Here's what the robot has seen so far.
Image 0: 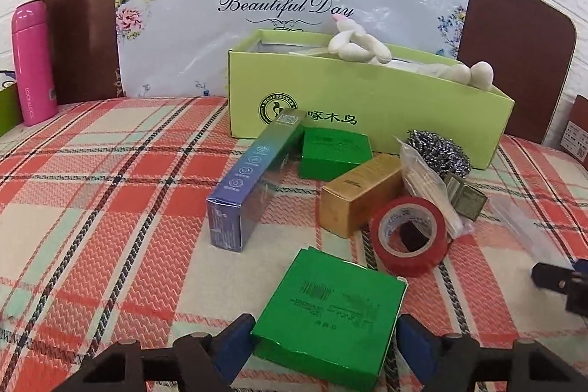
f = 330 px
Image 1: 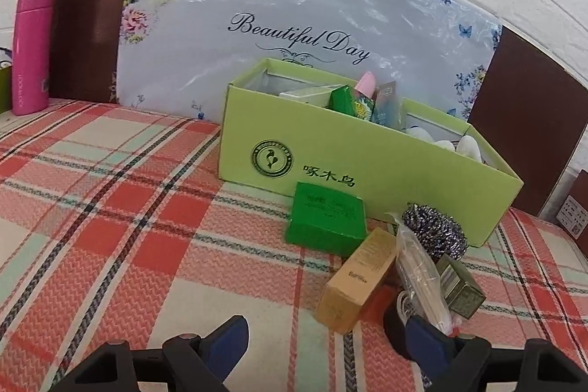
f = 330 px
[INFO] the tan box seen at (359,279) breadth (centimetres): 2.5
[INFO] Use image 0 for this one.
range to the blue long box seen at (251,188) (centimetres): 18.8
